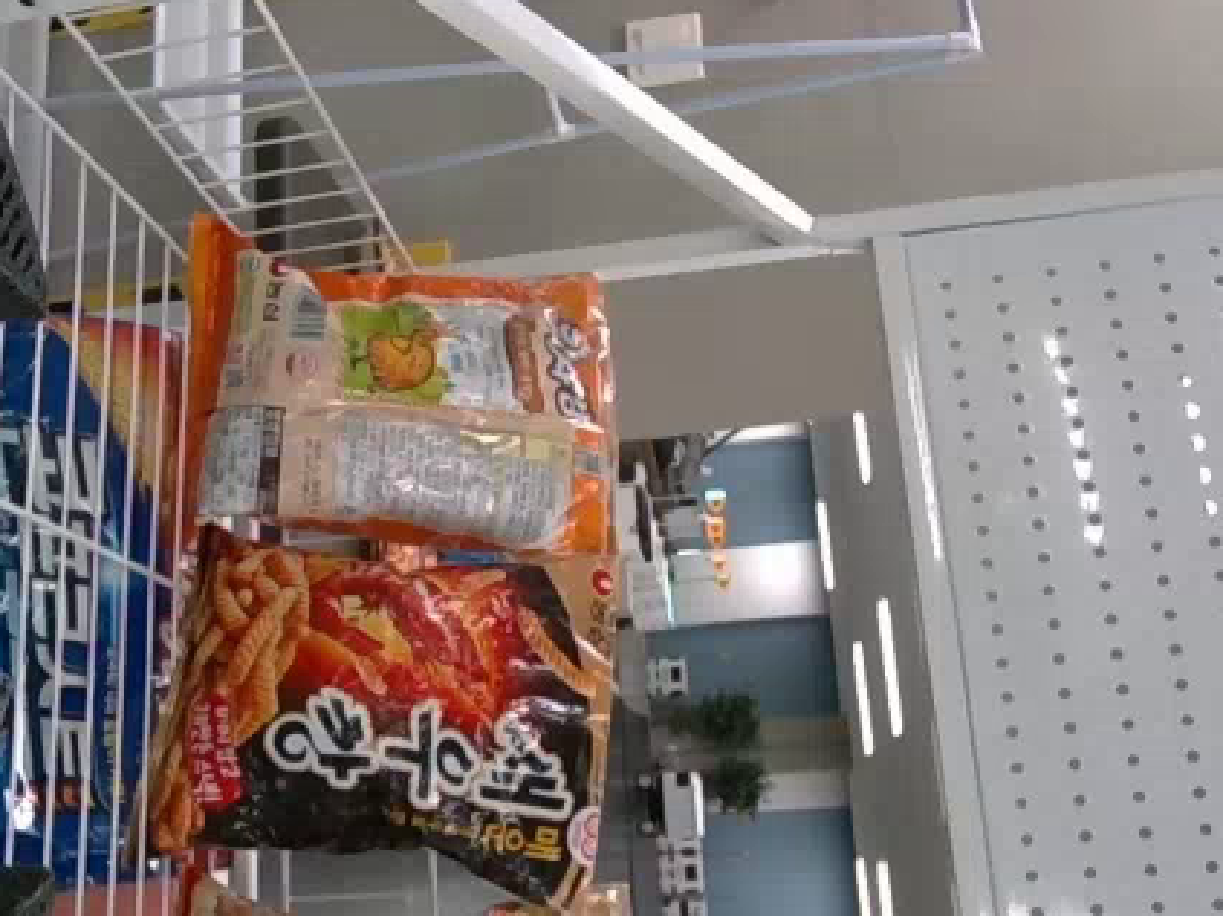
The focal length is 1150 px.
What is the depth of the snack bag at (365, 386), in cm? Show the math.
Real span ≈ 20.5 cm
Edge pixels: (198, 365), (611, 419)
Apparent span = sqrt((611 - 198)^2 + (419 - 365)^2) = 417 px
Distance = focal length * real span / apparent span = 1150 * 20.5 / 417 = 56.5 cm
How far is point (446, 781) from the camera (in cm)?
50.3
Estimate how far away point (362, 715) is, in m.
0.51
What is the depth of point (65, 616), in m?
0.52
